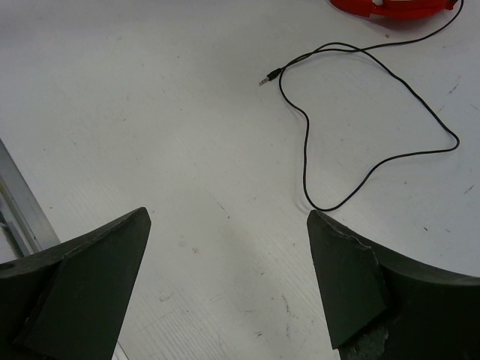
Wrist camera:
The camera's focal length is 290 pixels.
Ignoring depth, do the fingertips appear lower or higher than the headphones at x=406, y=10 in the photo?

Lower

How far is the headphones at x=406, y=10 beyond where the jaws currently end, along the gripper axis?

33.4 cm

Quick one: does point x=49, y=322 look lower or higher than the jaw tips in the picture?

Lower

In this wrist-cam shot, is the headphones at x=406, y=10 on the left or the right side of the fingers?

Right

